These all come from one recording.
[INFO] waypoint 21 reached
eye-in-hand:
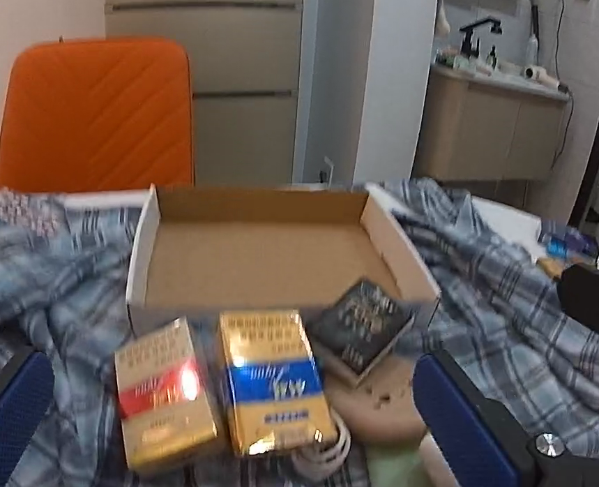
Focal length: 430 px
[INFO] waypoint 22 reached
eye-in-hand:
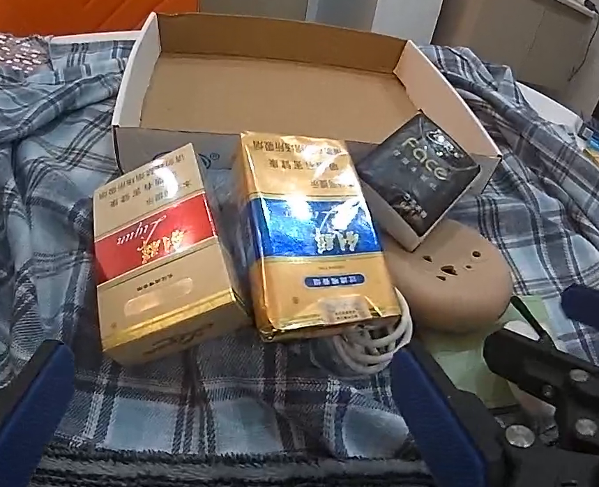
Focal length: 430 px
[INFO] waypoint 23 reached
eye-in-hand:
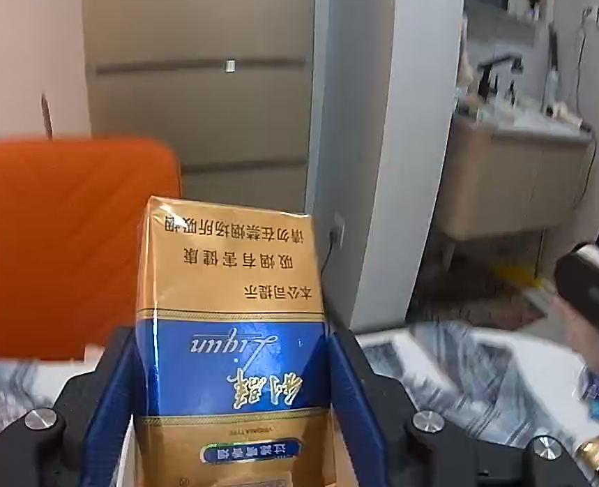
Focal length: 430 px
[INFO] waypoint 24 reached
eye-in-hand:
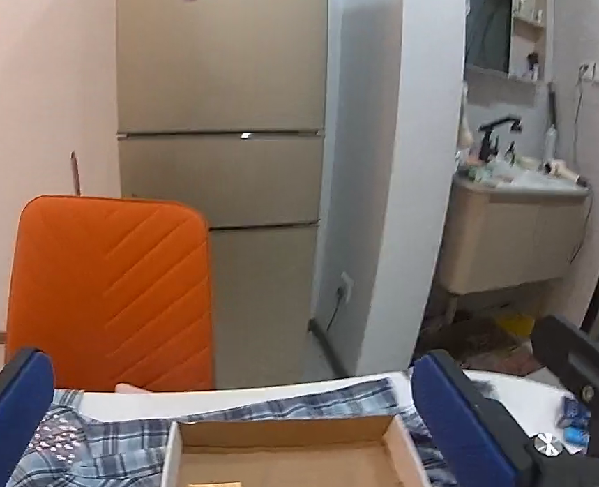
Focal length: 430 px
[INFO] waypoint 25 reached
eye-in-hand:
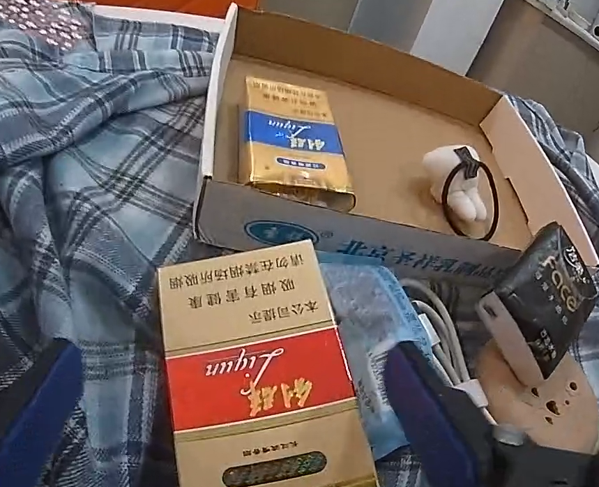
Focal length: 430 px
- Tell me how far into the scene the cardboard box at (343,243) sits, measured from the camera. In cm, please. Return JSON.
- {"answer_cm": 18.1}
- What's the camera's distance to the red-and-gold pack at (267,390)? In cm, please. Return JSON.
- {"answer_cm": 11.8}
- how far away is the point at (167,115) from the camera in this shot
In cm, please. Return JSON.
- {"answer_cm": 23.6}
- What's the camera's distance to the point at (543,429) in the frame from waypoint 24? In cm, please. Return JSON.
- {"answer_cm": 46.4}
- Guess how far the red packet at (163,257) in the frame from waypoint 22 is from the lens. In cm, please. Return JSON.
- {"answer_cm": 15.8}
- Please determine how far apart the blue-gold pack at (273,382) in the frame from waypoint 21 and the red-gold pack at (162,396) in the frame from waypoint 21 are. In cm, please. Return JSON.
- {"answer_cm": 6.3}
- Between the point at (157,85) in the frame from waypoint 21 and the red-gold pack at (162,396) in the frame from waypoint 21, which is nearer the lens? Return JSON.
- {"answer": "red-gold pack at (162,396) in the frame from waypoint 21"}
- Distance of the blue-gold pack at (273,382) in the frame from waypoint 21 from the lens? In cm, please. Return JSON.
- {"answer_cm": 22.6}
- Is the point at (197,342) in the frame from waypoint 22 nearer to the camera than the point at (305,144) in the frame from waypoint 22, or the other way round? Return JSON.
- {"answer": "point at (197,342) in the frame from waypoint 22"}
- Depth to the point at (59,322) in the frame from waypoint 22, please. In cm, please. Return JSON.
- {"answer_cm": 15.1}
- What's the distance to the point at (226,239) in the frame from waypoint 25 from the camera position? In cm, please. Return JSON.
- {"answer_cm": 17.6}
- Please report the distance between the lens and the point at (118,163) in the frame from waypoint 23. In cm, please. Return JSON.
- {"answer_cm": 51.8}
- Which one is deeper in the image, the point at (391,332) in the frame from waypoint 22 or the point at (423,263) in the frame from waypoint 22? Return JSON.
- {"answer": "point at (423,263) in the frame from waypoint 22"}
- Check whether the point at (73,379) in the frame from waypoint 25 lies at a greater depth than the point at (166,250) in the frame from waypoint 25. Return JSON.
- {"answer": false}
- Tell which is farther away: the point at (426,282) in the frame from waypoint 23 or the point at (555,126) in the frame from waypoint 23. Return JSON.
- {"answer": "point at (426,282) in the frame from waypoint 23"}
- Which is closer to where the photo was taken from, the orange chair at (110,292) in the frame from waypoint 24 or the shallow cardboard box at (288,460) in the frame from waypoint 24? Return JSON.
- {"answer": "shallow cardboard box"}
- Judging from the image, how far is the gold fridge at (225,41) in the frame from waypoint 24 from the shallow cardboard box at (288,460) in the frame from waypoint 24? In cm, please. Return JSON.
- {"answer_cm": 86.3}
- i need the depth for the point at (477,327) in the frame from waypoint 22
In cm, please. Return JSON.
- {"answer_cm": 18.4}
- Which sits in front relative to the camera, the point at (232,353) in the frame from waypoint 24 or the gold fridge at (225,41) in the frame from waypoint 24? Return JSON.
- {"answer": "gold fridge at (225,41) in the frame from waypoint 24"}
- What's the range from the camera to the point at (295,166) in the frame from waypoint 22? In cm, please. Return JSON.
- {"answer_cm": 17.5}
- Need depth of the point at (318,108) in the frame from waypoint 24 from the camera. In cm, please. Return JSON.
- {"answer_cm": 103.2}
